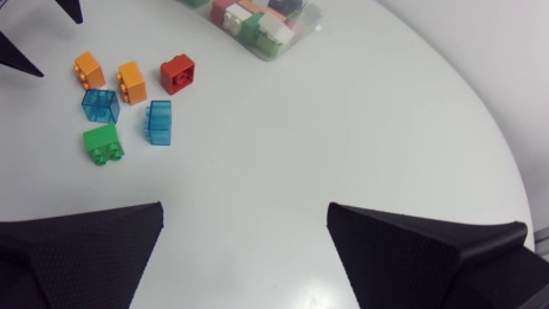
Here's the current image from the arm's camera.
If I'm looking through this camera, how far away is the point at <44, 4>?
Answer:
Around 25.9 centimetres.
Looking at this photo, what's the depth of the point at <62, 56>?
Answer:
About 24.0 centimetres.
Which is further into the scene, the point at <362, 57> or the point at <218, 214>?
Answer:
The point at <362, 57> is further away.
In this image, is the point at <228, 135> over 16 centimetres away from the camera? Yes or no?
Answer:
yes
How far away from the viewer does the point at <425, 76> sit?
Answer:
Depth: 45.1 centimetres.
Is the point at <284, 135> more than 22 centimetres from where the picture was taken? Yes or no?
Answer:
yes
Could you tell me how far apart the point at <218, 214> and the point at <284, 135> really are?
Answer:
They're about 11.2 centimetres apart.
